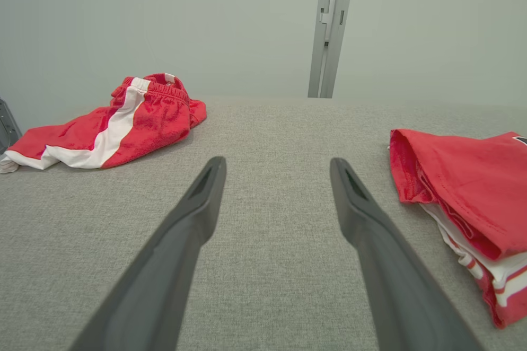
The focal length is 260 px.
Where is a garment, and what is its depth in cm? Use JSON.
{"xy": [146, 122], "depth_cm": 30.4}
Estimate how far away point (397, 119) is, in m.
0.415
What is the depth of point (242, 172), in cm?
28.9
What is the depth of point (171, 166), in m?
0.294
